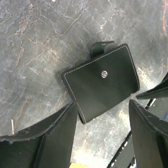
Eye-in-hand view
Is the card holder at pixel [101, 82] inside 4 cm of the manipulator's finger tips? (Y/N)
N
